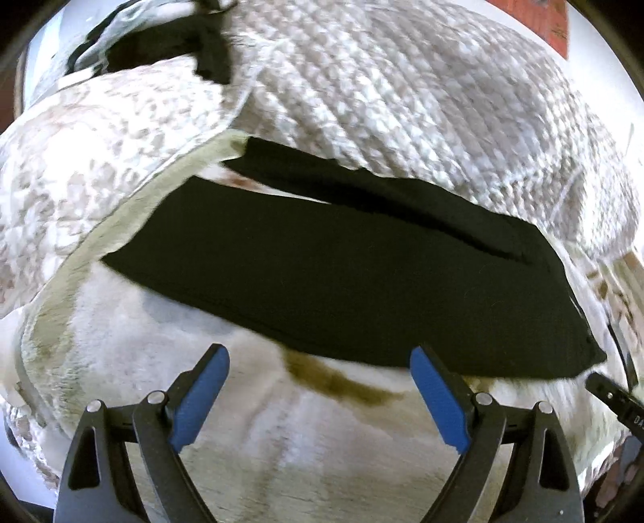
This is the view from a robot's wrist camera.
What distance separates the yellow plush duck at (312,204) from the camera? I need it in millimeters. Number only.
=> Yellow plush duck not visible.
Give a pixel on a white fluffy blanket, and its distance along the optical axis in millimeters.
=> (306,435), 109 mm
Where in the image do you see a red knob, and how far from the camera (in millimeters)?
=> Not visible.
